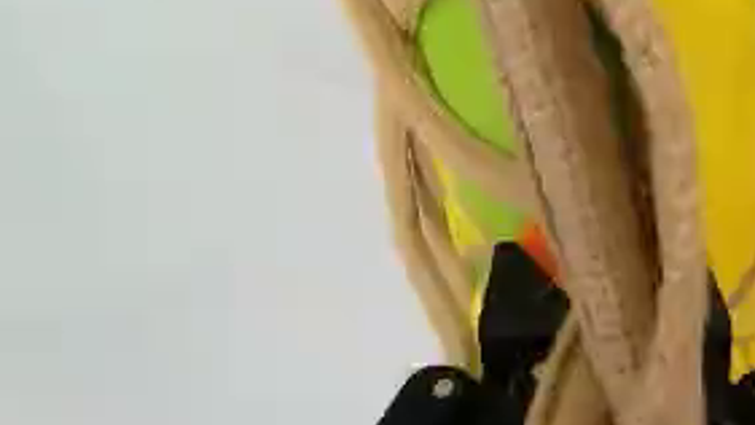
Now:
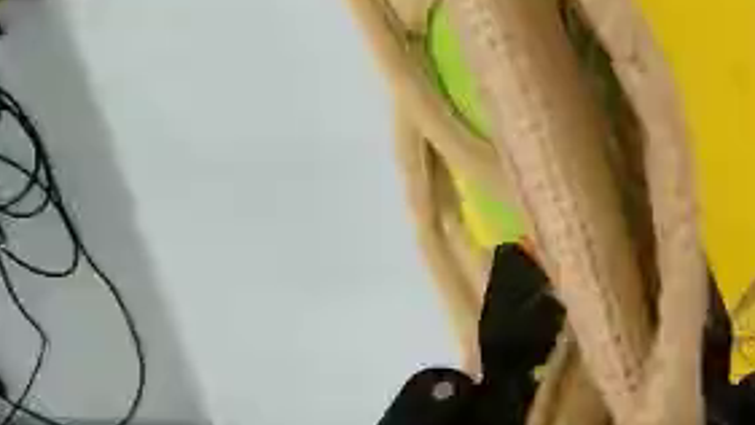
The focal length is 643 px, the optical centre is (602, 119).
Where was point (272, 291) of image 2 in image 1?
out of view
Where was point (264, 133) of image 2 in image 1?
[59, 290]
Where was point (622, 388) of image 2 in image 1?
moved
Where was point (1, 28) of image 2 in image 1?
out of view
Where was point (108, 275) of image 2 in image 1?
out of view
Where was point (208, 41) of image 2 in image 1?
out of view
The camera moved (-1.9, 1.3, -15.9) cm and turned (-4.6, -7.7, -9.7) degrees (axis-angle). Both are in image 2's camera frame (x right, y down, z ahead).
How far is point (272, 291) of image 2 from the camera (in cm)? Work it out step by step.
In image 1: out of view, so can't triangulate
Estimated depth ≈ 101.4 cm
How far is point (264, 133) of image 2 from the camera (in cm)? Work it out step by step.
In image 1: (59, 290)
Lens distortion: too large to triangulate
Estimated depth ≈ 92.8 cm
